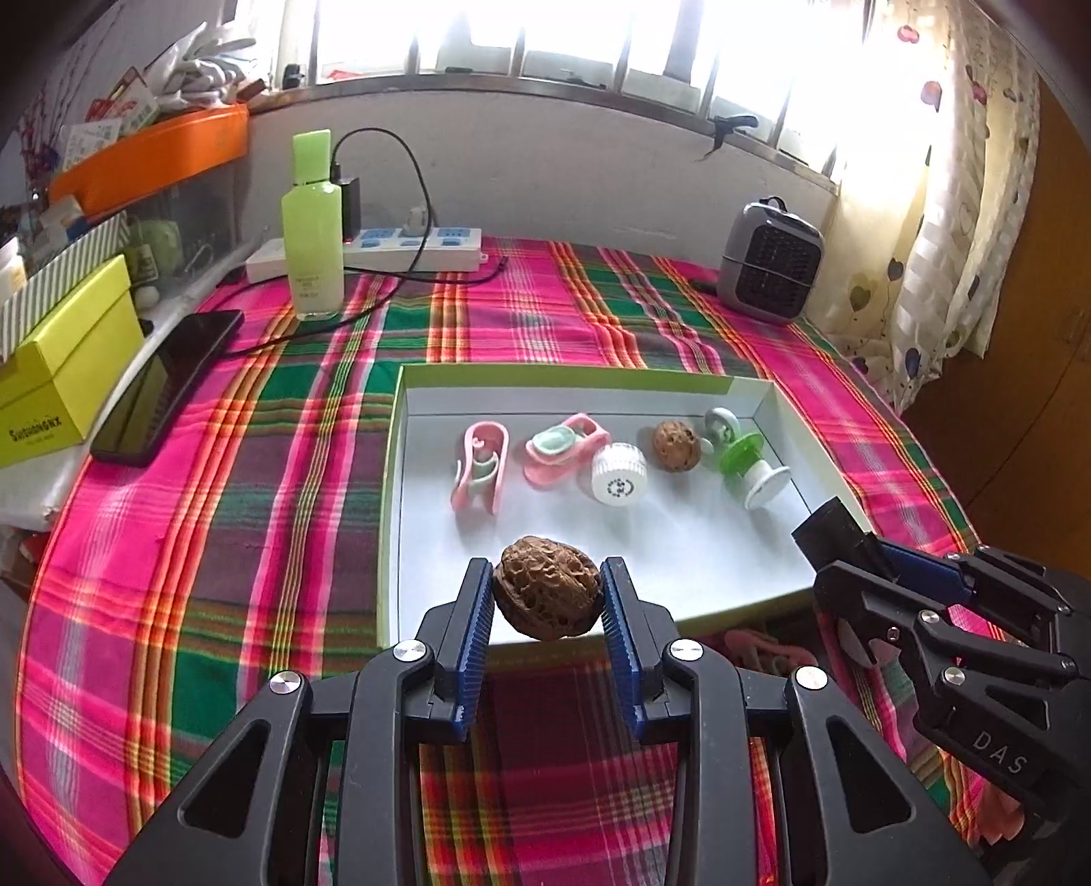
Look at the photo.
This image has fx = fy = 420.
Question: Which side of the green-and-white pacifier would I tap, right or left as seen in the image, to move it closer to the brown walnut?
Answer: Right

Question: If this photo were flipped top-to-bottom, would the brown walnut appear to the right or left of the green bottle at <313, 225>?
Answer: Right

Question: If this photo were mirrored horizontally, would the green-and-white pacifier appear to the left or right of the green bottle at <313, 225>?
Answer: Left

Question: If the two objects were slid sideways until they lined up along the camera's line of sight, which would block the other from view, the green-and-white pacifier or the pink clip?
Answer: The pink clip

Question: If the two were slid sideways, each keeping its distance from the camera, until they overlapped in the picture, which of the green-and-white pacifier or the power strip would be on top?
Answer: The green-and-white pacifier

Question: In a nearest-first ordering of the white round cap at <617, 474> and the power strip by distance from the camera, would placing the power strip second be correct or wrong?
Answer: Correct

